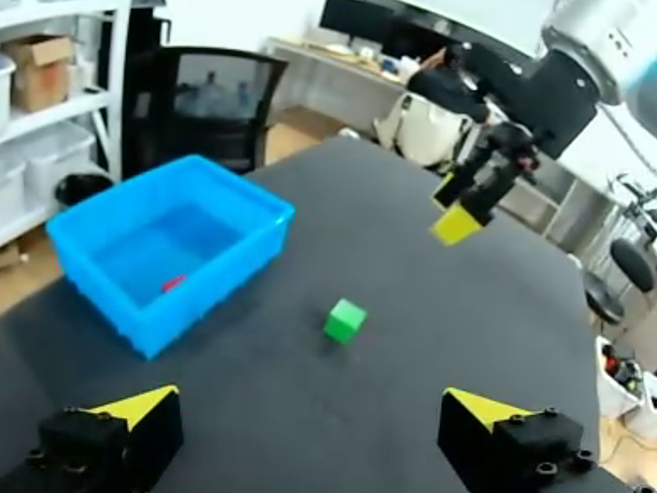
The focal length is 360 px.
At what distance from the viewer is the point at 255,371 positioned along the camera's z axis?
0.31 meters

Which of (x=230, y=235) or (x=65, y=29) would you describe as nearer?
(x=230, y=235)

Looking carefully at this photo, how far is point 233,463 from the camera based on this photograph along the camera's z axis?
23.5 centimetres

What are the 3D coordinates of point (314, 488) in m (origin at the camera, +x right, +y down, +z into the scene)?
(-0.009, 0.191, 0.237)

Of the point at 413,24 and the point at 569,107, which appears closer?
the point at 569,107

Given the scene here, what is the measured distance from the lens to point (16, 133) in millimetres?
842

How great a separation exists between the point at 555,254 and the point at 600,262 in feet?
6.94

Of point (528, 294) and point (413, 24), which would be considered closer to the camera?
point (528, 294)

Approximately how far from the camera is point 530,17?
2.28 metres

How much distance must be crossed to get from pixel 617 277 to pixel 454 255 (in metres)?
2.29

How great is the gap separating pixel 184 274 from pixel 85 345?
0.457ft

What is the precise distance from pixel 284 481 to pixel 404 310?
0.26 meters

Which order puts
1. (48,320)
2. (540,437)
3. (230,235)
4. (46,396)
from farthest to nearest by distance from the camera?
(230,235) > (48,320) > (46,396) > (540,437)

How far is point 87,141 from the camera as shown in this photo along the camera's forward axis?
119.8 centimetres

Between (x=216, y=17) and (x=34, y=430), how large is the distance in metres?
2.49

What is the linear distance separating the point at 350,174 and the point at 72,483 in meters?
0.69

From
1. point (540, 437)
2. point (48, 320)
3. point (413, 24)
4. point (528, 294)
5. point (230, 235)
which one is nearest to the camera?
point (540, 437)

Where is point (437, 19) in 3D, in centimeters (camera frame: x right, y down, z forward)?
(102.4, -209.8, 272.7)

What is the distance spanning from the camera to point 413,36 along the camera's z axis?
261.0 cm

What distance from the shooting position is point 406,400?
0.33 m

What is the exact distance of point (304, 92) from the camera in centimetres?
326.4

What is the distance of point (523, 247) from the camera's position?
2.310 ft

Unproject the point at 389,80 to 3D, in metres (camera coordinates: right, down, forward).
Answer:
(0.435, -1.158, 2.295)
